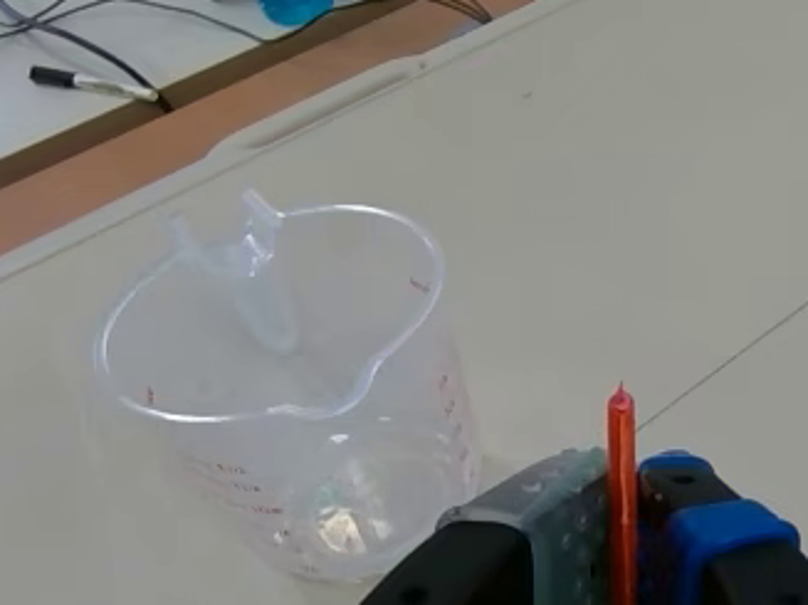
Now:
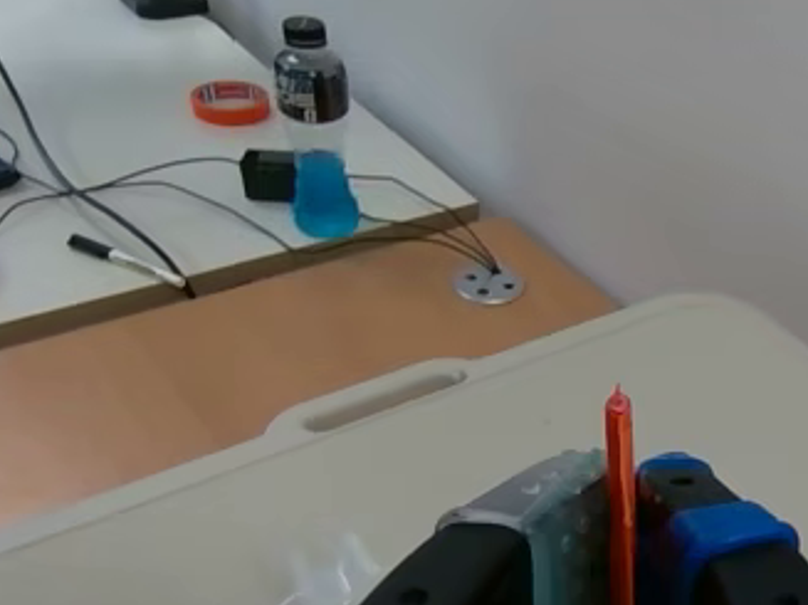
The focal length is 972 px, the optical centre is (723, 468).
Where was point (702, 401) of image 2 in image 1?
[714, 46]
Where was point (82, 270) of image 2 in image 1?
[49, 102]
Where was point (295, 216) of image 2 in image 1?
[262, 5]
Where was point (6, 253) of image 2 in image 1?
out of view
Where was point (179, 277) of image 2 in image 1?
[150, 91]
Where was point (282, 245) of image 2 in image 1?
[256, 39]
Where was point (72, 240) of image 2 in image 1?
[34, 73]
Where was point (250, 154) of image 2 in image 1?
out of view
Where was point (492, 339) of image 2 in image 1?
hidden
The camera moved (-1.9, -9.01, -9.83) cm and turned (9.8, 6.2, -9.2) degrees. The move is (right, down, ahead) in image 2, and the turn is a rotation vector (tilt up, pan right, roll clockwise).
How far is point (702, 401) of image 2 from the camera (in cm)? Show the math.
Match in image 1: (714, 46)
Lens distortion: small
Corrected for the turn = (714, 46) rotated by (-9.8, -6.2, 9.2) degrees = (663, 226)
Disparity in y = 226 - 401 = -175 px
Pixels from centre = 226 - 468 = -242 px
Depth = (focal length · move down - pixels from centre · move ahead) / disparity = (972 · (-9.01) - (-242) · (-9.83)) / (-175) = (-8757.72 - 2378.86) / (-175) = -11136.58 / (-175) = 63.6 cm
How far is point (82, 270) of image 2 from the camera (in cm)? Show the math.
Match in image 1: (49, 102)
Lens distortion: too large to triangulate
Depth ≈ 94.3 cm
